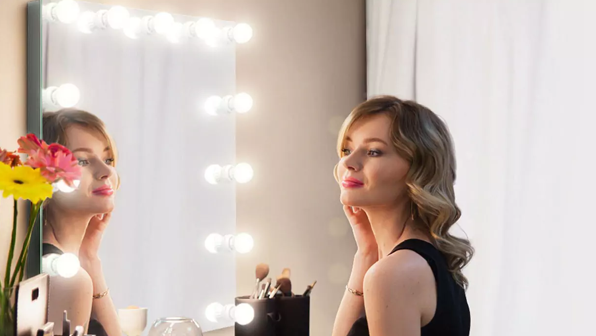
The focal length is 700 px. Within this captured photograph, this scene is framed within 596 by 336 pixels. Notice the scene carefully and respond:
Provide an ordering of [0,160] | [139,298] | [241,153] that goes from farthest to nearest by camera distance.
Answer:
1. [241,153]
2. [139,298]
3. [0,160]

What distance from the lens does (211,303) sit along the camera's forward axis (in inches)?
70.0

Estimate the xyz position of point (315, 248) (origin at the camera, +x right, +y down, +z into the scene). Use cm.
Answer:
(5, 24, 209)

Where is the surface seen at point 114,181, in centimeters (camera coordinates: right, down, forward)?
(-41, 3, 157)

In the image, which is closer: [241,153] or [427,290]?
[427,290]

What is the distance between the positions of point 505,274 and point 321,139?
0.66 metres

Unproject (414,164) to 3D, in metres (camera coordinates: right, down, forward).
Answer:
(0.26, -0.01, 1.56)

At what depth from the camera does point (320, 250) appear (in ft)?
6.88

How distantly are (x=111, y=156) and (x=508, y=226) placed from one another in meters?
1.03

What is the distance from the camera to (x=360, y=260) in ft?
5.83

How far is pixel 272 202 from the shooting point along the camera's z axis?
6.50ft

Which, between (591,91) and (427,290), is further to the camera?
(591,91)

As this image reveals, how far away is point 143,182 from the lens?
5.38 feet

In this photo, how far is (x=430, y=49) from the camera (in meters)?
2.05

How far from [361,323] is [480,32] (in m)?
0.86

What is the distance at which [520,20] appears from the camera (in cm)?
183

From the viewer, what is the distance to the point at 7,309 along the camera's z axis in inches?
43.7

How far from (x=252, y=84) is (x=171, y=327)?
71 centimetres

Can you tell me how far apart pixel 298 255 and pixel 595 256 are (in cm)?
81

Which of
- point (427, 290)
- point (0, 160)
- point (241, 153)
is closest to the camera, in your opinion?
point (0, 160)

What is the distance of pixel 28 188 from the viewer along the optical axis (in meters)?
1.07

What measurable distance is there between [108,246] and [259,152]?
55 centimetres
